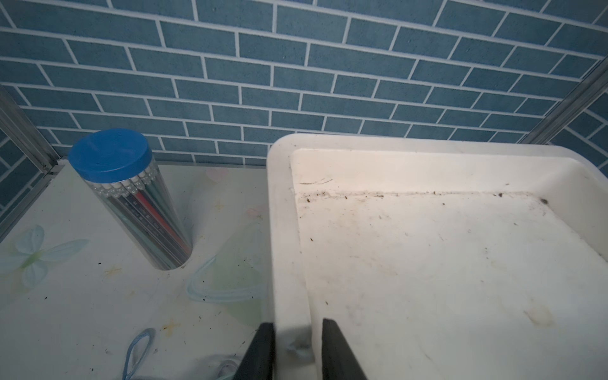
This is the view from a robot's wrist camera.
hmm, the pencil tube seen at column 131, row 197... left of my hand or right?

Hmm, left.

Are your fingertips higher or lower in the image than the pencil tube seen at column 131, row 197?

The fingertips are lower in the image.

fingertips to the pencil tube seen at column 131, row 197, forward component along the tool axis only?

0.149 m from the fingertips.

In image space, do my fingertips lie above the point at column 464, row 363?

Yes.

